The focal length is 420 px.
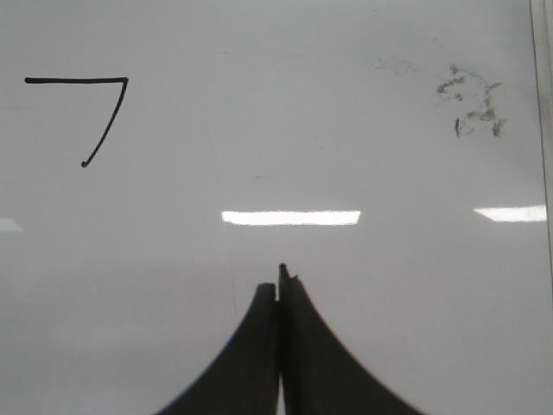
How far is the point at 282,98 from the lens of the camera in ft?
1.09

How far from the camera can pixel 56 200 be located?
0.32 meters

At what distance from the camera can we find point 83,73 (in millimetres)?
329

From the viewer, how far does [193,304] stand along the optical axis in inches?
12.45

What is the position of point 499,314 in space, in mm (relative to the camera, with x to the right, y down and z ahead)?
(170, 88, 323)

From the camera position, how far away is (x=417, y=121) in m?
0.33

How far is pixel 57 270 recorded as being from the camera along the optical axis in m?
0.32

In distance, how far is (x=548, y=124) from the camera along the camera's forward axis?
336 mm

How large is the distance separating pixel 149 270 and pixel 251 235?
3.13 inches

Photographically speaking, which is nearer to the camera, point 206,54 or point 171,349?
point 171,349

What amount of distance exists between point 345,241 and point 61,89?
24.5 cm

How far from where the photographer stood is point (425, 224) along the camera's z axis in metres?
0.33

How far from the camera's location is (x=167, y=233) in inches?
12.61

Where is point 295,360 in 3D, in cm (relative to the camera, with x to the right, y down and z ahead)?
(0.4, 3.0, 7.8)

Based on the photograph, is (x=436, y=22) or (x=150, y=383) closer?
(x=150, y=383)

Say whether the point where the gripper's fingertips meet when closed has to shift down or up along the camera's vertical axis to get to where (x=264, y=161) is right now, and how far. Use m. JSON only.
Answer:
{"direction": "up", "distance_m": 0.060}

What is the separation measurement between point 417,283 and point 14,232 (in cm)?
30.3

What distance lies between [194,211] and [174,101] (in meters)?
0.09

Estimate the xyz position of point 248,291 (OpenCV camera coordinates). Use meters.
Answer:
(-0.019, 0.070, 0.319)

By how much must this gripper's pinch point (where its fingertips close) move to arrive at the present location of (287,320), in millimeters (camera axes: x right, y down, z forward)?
(0, -6, -26)

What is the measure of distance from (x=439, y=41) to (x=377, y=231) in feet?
0.52

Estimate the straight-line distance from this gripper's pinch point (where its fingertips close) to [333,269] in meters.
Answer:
0.21

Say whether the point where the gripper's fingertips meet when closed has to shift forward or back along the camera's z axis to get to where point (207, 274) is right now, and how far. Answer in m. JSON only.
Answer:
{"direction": "forward", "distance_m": 0.202}

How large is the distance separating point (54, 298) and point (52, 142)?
11.6 cm
